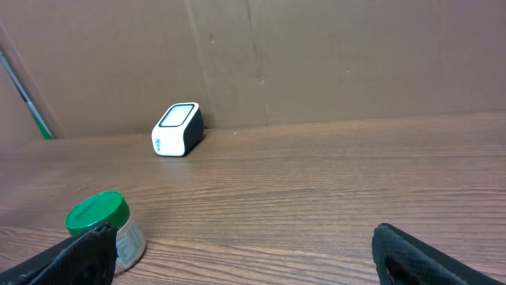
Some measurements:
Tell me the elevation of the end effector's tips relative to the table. approx. 0.183 metres
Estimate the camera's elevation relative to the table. approx. 0.255 metres
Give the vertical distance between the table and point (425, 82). approx. 0.074 metres
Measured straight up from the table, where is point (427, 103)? approx. 0.027 metres
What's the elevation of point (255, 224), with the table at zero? approx. 0.000 metres
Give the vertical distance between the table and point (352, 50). approx. 0.155 metres
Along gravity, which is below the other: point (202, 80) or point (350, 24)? point (202, 80)
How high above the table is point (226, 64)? approx. 0.163 metres
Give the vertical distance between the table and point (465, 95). approx. 0.038 metres
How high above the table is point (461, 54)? approx. 0.121 metres
